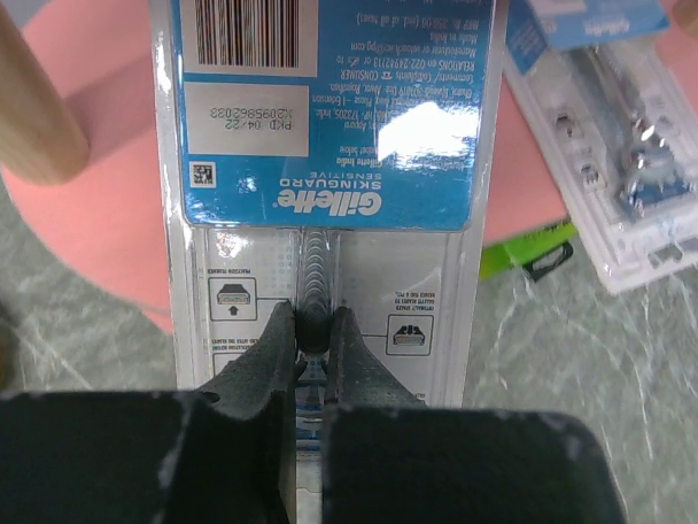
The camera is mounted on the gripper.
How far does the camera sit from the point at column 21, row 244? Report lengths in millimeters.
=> Roughly 338 mm.
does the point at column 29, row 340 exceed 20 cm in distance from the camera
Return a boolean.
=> true
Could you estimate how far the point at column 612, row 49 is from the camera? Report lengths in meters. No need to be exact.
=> Depth: 0.24 m.
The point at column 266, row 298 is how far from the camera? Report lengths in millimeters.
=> Somewhere near 138 mm.
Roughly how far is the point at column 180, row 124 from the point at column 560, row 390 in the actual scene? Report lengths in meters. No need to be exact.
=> Somewhere around 0.40 m.
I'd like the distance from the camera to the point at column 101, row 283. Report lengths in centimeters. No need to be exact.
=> It's 16 cm away.
